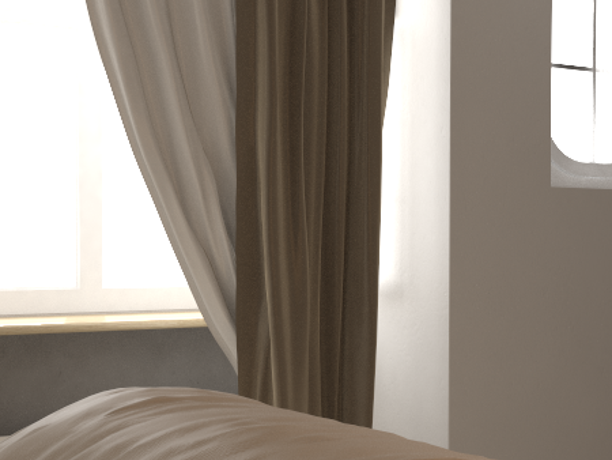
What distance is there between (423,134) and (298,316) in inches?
30.4

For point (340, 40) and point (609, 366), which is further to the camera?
point (609, 366)

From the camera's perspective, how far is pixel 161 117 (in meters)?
3.56

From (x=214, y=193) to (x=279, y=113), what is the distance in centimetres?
30

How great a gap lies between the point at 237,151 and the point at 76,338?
1.00 metres

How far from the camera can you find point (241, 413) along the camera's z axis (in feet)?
4.05

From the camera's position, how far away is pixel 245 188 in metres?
3.56

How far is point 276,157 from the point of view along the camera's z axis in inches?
139

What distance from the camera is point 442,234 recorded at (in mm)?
3806

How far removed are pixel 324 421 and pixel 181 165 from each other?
2389mm

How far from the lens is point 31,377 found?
407cm

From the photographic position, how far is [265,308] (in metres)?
3.57

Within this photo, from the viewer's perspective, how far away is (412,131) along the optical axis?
13.0ft

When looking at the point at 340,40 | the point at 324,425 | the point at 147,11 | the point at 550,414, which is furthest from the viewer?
the point at 550,414

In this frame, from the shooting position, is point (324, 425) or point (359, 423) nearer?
point (324, 425)

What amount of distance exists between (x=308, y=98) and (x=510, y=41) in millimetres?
724

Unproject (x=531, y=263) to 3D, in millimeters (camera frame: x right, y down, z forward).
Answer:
(741, 109, 3927)

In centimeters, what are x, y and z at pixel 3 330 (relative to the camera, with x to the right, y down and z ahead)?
(-91, 30, 378)

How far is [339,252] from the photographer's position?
12.2 feet

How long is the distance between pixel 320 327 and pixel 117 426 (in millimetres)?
2513

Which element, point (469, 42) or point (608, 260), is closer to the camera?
point (469, 42)

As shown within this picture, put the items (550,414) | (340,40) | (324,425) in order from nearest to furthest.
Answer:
(324,425)
(340,40)
(550,414)

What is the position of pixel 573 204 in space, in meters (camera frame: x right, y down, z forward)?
(0.90, -0.09, 4.02)
